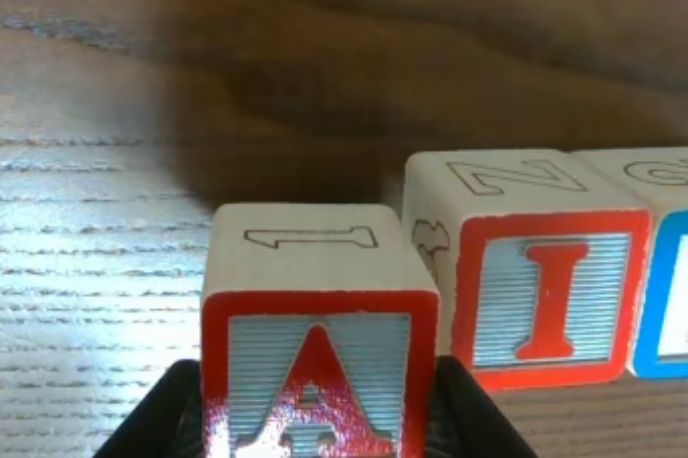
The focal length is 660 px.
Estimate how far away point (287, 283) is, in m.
0.083
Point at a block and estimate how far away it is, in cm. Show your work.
Pixel: (319, 297)
Edges: (202, 347), (432, 347)
Size in pixels = 432 - 202 = 230 px
Physical size ≈ 2.9 cm
Depth = focal length · physical size / size in pixels = 660 · 2.9 / 230 = 8.3 cm
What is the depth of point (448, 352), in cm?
9.7
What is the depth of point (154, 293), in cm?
12.3
